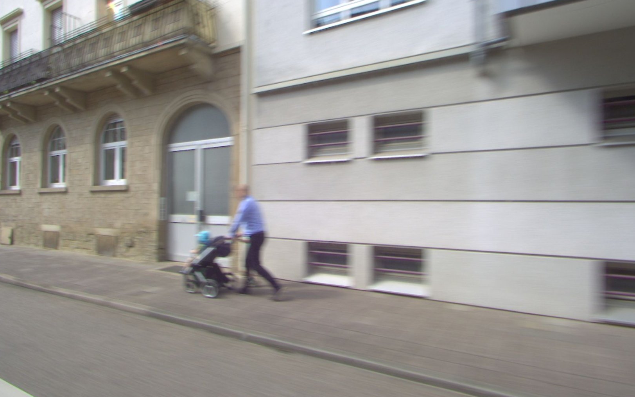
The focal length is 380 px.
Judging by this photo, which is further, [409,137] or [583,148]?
[409,137]

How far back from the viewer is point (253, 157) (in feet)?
25.0

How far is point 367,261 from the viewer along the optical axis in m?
6.36

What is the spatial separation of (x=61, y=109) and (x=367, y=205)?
34.2ft

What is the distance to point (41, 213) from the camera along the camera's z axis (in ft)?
39.2

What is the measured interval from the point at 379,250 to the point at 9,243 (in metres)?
13.3

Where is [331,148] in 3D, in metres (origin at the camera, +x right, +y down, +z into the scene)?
(0.25, -0.87, 6.92)

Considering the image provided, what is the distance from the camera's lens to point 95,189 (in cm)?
1030

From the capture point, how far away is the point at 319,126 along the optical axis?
7053 millimetres

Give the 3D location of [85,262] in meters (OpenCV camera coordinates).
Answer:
(-5.76, 1.52, 9.31)

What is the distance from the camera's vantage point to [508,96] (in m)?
5.40

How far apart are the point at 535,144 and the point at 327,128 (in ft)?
10.7

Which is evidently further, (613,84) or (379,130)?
(379,130)

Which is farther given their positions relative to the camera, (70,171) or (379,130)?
(70,171)

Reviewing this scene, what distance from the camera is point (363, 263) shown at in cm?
639

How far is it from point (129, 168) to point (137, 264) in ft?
7.96

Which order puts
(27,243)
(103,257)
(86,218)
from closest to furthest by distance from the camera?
1. (103,257)
2. (86,218)
3. (27,243)

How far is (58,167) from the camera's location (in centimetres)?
1245

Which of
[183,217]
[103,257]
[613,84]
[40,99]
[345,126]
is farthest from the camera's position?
[40,99]

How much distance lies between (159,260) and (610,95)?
8934 mm

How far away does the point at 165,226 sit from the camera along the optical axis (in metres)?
9.21

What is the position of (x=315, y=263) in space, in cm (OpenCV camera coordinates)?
(-4, 114, 708)

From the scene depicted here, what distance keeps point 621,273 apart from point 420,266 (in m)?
2.48
